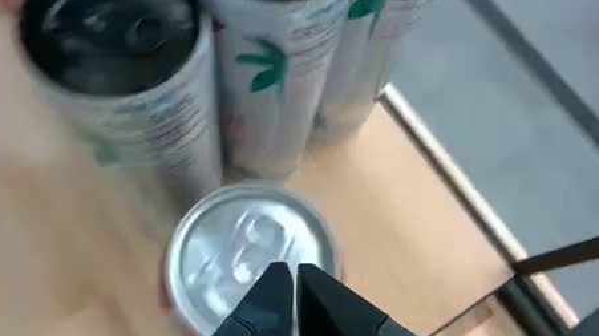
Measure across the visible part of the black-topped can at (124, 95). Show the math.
True size ≈ 5.0 cm
Edge pixels: (53, 100), (214, 90)
Size in the image = √((214 − 53)² + (100 − 90)²) = 161 px
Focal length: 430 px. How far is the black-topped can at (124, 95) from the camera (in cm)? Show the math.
Depth = focal length × true size ÷ size in the image = 430 × 5.0 ÷ 161 = 13.4 cm
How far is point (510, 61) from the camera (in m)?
1.40
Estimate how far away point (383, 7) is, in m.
0.18
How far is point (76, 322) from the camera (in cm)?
28.9
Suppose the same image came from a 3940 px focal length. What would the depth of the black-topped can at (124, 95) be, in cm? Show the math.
Depth = focal length × true size ÷ size in the image = 3940 × 5.0 ÷ 161 = 122.4 cm
